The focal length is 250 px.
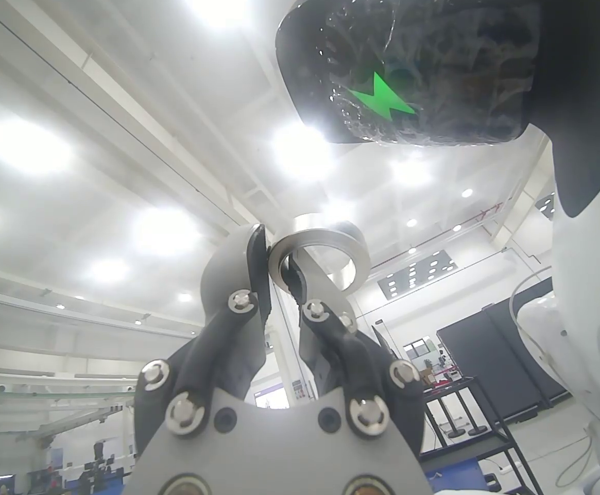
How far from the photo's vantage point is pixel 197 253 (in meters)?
5.157

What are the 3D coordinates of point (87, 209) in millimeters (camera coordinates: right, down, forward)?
(-3443, -620, 3654)

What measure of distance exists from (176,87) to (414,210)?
5.877 m

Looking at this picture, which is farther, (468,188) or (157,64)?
(468,188)

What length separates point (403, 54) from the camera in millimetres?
167

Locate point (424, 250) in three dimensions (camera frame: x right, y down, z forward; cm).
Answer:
(349.7, 7.5, 717.9)

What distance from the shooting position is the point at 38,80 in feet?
8.795

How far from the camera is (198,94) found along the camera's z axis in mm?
3918

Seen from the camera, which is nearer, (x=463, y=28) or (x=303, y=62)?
(x=463, y=28)

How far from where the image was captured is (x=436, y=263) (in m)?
7.134

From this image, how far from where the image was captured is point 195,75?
372.3 centimetres

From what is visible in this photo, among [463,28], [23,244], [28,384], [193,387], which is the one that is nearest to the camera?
[193,387]

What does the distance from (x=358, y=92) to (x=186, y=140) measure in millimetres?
5056

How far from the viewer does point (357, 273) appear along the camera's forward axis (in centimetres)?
13.4

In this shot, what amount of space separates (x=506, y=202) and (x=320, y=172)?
16.909ft

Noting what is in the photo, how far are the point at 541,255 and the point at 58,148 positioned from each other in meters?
10.007

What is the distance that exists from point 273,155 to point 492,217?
615.2 cm

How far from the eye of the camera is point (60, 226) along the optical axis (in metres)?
3.439

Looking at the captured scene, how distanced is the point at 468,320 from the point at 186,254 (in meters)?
5.310

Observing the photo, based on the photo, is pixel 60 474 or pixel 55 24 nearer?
pixel 55 24

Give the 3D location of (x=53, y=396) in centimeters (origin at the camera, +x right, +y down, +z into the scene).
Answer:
(-450.3, 275.0, 387.3)

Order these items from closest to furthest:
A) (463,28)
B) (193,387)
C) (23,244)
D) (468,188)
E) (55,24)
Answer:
1. (193,387)
2. (463,28)
3. (55,24)
4. (23,244)
5. (468,188)

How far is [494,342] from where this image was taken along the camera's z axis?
3.841 meters
